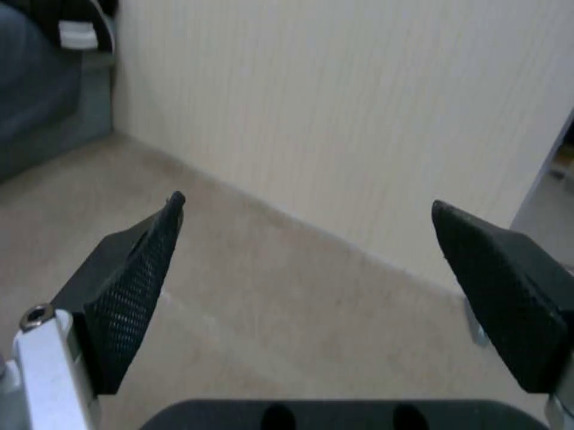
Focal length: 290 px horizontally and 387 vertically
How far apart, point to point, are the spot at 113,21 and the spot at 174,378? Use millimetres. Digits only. 814
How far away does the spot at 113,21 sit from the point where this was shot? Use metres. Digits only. 0.859
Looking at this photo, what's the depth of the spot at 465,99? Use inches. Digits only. 27.2
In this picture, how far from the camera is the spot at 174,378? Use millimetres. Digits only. 474
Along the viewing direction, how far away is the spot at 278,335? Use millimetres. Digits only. 588
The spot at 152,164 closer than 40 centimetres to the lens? No
